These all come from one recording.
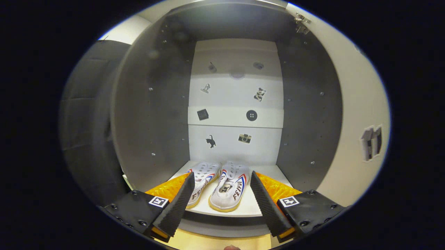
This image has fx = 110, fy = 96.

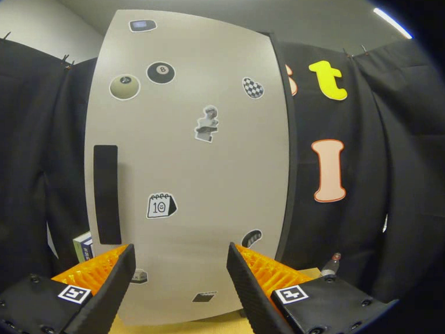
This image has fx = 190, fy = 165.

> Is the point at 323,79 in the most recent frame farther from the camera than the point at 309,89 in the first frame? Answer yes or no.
yes
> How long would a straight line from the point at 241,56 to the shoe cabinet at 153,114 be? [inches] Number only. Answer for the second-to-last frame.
15.0
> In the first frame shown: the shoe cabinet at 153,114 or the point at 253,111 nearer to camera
shoe cabinet at 153,114
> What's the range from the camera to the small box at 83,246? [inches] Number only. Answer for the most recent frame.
17.0
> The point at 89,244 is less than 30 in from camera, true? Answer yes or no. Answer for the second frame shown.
yes
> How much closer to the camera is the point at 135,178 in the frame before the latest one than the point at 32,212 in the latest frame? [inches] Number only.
15.7
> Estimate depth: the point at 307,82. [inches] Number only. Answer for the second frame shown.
31.3
